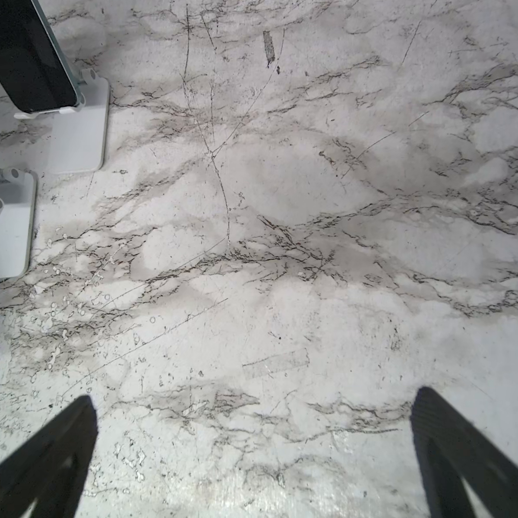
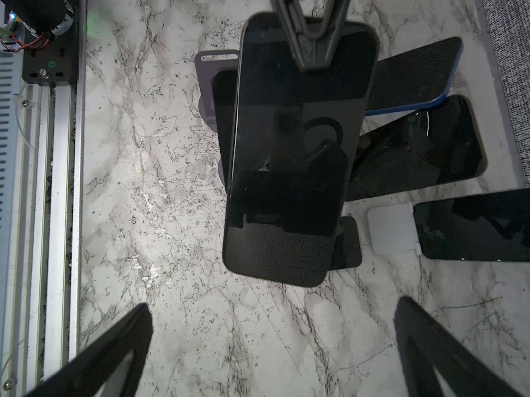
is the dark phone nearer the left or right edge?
right
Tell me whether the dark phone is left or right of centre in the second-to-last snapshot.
left
